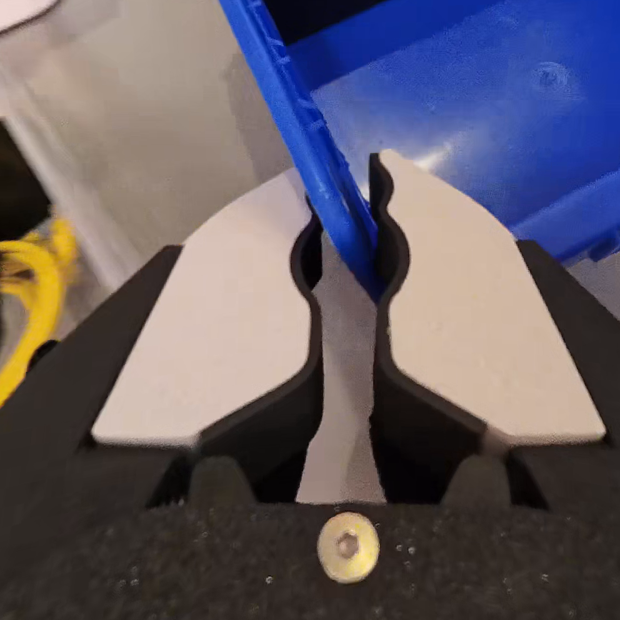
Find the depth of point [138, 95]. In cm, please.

Roughly 33.0 cm.

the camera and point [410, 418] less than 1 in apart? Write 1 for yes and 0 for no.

0

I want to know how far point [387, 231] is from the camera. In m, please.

Roughly 0.097 m.

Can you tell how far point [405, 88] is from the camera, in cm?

Roughly 19.7 cm.

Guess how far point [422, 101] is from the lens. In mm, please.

The depth is 194 mm.

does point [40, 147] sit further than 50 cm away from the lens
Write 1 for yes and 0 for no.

0

